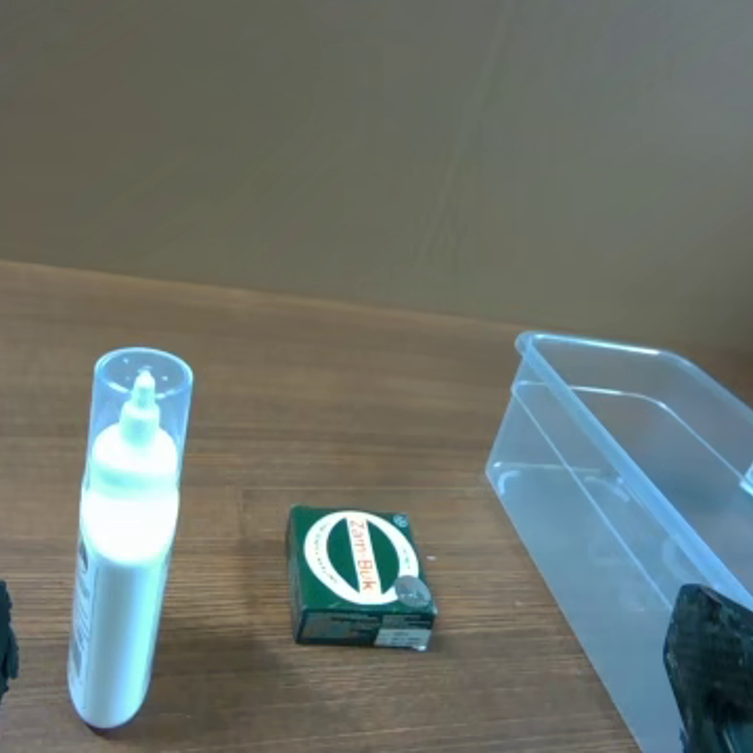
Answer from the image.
What is the distance between the camera and the container at (666, 427), in cm? Round it.
45
Calculate the distance from the container at (666, 427) to the white bottle at (145, 379). Use cm. Round it.
37
Which is farther from the spot the photo was taken from, the green box or the white bottle?
green box
